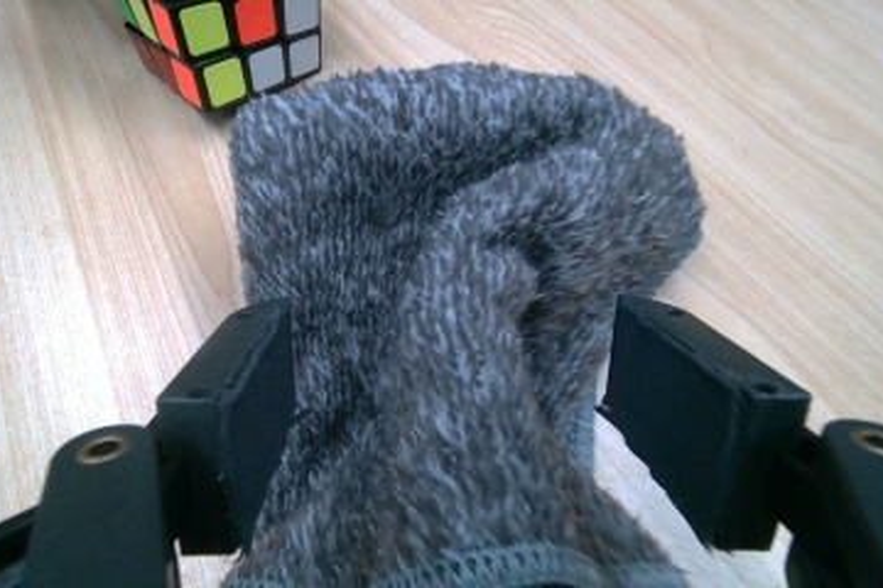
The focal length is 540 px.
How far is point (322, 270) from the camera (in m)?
0.125
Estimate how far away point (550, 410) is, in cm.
13.5
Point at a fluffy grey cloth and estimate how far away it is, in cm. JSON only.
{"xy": [538, 226], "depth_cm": 12.4}
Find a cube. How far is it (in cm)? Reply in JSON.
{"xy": [229, 50], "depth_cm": 17.6}
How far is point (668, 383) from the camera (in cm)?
8.1
